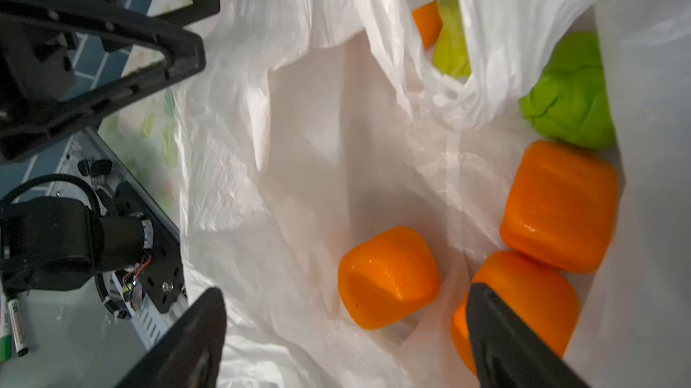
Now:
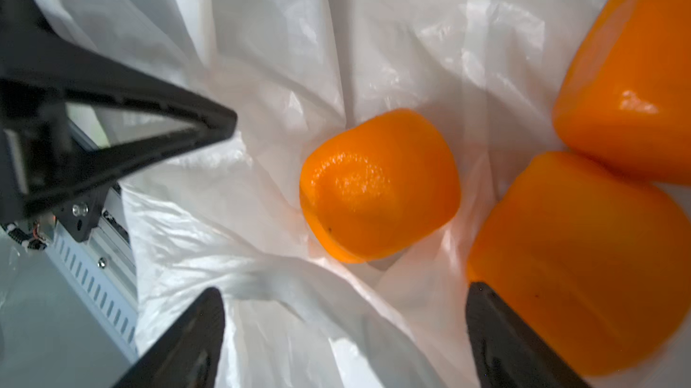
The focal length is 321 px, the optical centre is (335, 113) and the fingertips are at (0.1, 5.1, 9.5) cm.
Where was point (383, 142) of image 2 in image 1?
[389, 248]
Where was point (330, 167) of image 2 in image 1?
[357, 265]
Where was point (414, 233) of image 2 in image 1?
[412, 306]
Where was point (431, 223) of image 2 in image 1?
[422, 300]
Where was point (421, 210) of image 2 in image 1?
[415, 292]
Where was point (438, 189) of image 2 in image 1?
[425, 277]
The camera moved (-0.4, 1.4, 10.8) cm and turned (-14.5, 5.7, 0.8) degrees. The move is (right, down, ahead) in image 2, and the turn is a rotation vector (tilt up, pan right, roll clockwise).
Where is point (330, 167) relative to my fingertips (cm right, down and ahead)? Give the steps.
Same point in image 1: (357, 265)
Lens distortion: small
With the camera's turn undone = (357, 265) rotated by (14.5, -5.7, -0.8) degrees = (326, 174)
Shift in y = 174 − 167 = 7 px, too small to triangulate
Depth ≈ 14.1 cm
Right of the camera ≈ -0.2 cm
Down from the camera ≈ 2.2 cm
From the fingertips = (right, down, depth) − fingertips = (-0.2, 2.2, 14.1) − (0.1, 5.1, 9.5) = (-0.3, -2.9, 4.6) cm
If I closed now, would that point be between the fingertips? no
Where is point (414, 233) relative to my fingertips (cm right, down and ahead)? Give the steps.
Same point in image 1: (412, 306)
Lens distortion: small
With the camera's turn undone = (412, 306) rotated by (14.5, -5.7, -0.8) degrees = (374, 205)
Shift in x = 374 − 414 = -40 px
Pixels from centre = 374 − 335 = 39 px
Depth = (focal length × move right − pixels from centre × move ahead) ÷ shift = (321 × (-0.4) − 39 × 10.8) ÷ (-40) = (-128.4 − 421.2) ÷ (-40) = -549.6 ÷ (-40) = 13.7 cm
Right of the camera ≈ 3.4 cm
Down from the camera ≈ 4.8 cm
From the fingertips = (right, down, depth) − fingertips = (3.4, 4.8, 13.7) − (0.1, 5.1, 9.5) = (3.3, -0.3, 4.2) cm
If I closed now, would that point be between the fingertips? no
